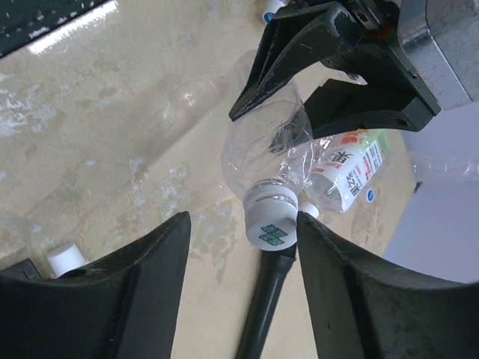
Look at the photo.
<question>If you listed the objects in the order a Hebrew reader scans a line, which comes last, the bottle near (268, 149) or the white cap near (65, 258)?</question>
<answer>The white cap.</answer>
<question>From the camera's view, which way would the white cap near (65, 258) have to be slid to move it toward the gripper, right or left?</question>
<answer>Right.</answer>
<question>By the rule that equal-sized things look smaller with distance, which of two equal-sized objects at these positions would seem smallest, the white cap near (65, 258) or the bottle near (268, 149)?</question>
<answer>The white cap.</answer>
